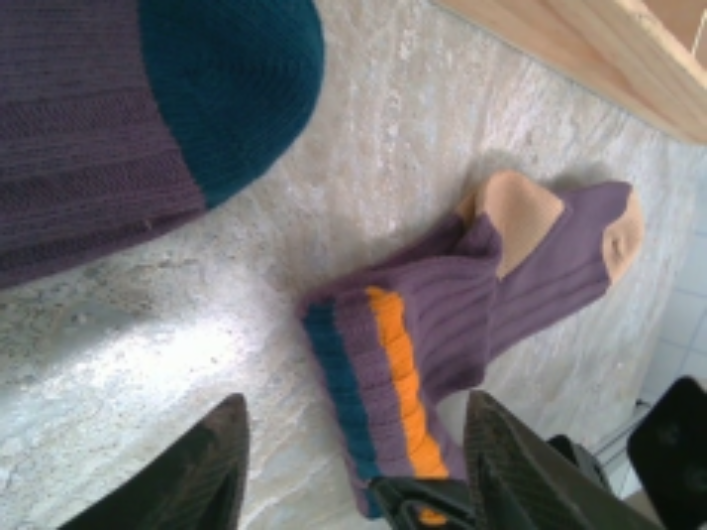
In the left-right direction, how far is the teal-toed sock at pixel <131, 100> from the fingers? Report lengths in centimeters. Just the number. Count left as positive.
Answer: +4.5
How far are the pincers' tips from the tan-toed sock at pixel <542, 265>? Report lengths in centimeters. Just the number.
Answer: 17.1
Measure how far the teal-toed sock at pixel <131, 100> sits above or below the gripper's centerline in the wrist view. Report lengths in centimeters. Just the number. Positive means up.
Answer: +6.3
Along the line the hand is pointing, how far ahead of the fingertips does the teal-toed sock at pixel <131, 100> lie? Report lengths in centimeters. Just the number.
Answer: 2.1
